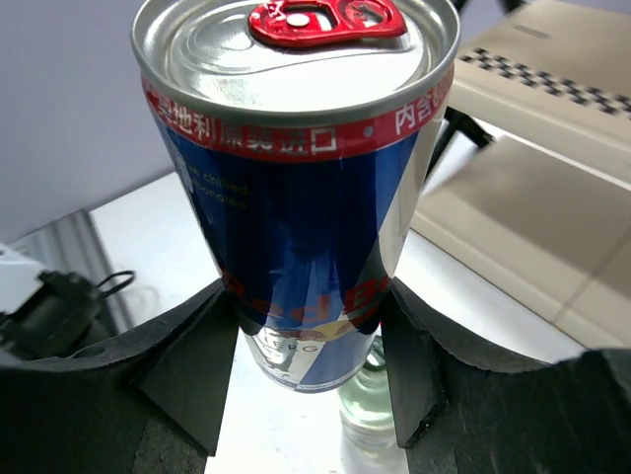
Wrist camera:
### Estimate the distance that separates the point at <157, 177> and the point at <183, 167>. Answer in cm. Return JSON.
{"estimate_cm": 70.1}

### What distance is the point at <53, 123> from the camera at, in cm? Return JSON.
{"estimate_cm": 55.3}

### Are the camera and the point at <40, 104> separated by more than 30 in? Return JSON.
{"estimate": false}

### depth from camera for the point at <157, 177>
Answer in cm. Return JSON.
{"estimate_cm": 70.3}

